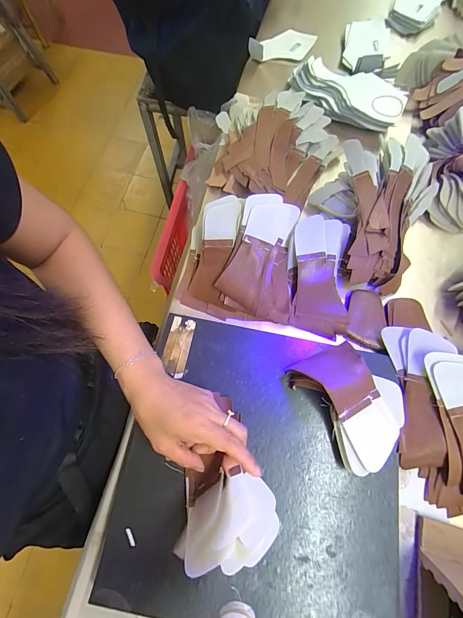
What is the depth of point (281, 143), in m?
0.50
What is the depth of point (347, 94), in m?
0.53
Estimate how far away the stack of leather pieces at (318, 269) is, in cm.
42.6
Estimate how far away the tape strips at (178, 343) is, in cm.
38.6
